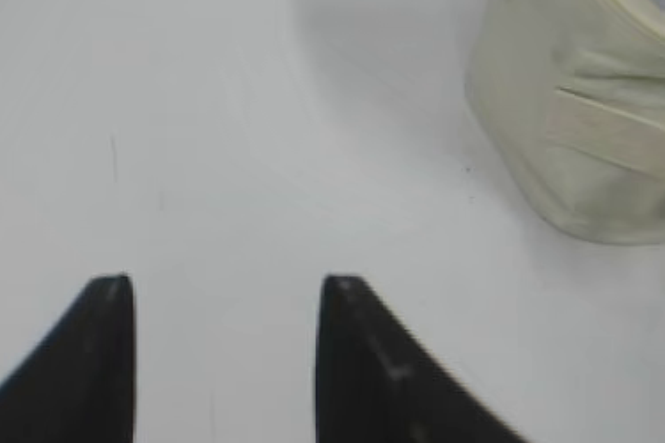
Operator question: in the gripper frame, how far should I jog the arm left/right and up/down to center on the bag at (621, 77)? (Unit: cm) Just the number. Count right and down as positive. (+17.3, +5.1)
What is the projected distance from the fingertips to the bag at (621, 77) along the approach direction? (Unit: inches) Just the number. 10.0
